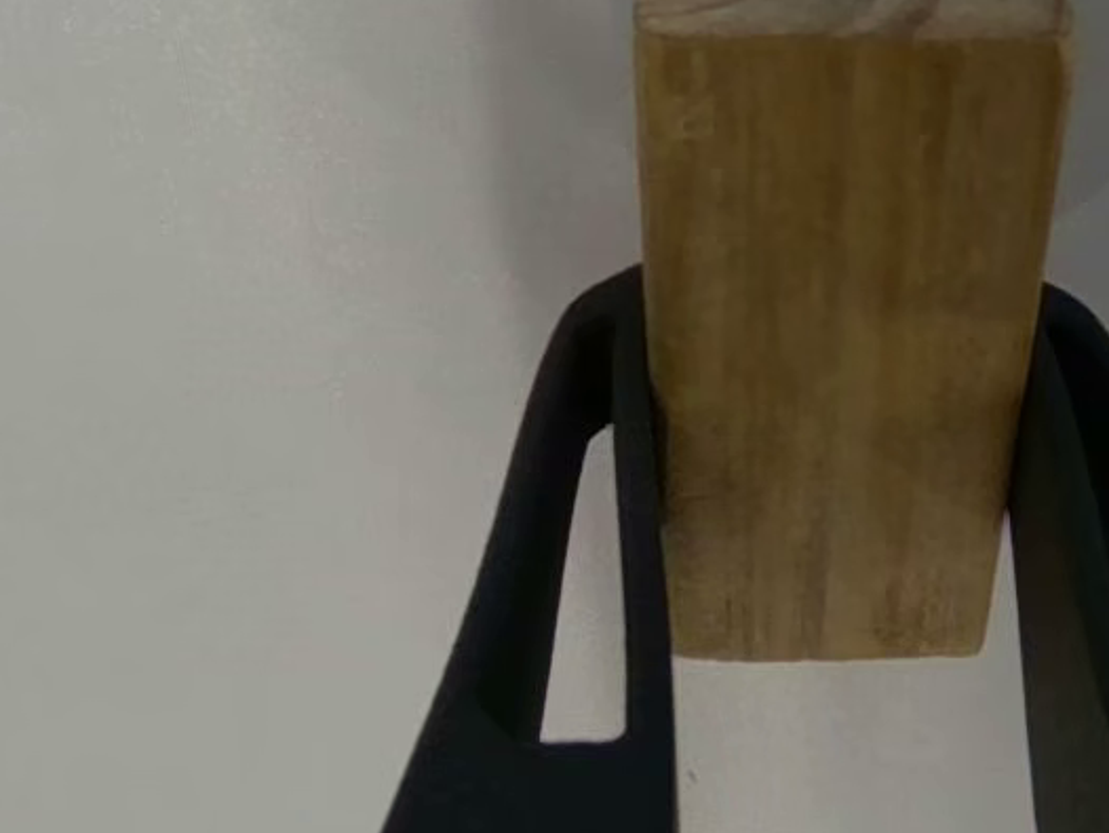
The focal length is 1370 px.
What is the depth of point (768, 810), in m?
0.18
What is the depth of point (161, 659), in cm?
17.3
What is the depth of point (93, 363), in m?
0.15
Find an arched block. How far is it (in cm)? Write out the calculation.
Position in the image: (850, 273)
Edge pixels: (644, 274), (1042, 274)
Span in pixels = 1042 - 644 = 398 px
Real span: about 2.8 cm
Depth = focal length * real span / span in pixels = 1370 * 2.8 / 398 = 9.6 cm
